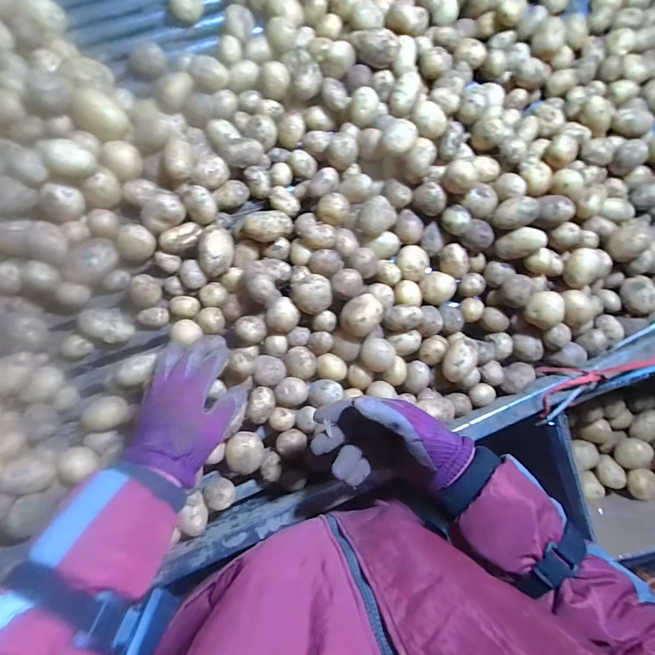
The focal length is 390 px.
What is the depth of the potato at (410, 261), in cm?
53.5
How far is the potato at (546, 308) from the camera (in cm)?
51.8
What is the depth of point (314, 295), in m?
0.482
